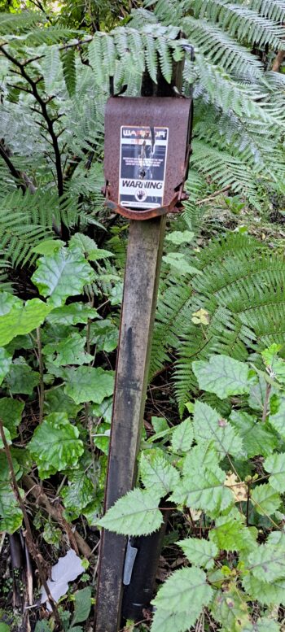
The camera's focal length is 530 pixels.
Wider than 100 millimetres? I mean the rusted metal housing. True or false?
True

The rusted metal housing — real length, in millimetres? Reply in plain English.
Approximately 229 millimetres.

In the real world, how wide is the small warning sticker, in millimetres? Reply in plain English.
85 millimetres or so.

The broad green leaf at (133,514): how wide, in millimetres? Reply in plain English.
Best guess: 92 millimetres.

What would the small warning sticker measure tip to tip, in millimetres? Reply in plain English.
close to 155 millimetres

